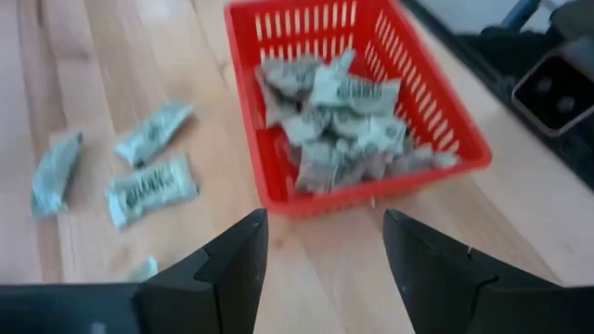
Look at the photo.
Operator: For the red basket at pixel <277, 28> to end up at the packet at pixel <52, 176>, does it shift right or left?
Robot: Left.
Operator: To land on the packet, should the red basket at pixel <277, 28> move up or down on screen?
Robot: Down.
